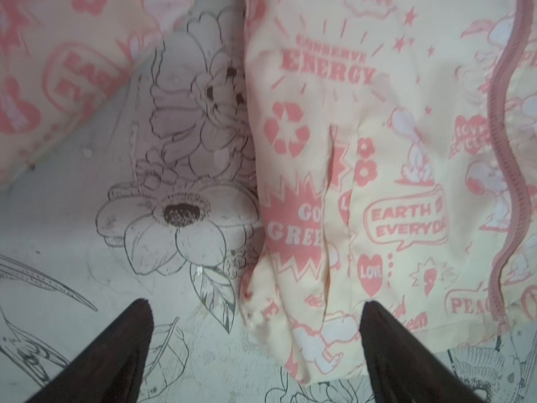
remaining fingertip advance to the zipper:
131 millimeters
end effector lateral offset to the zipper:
174 millimeters to the right
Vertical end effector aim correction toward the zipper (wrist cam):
up
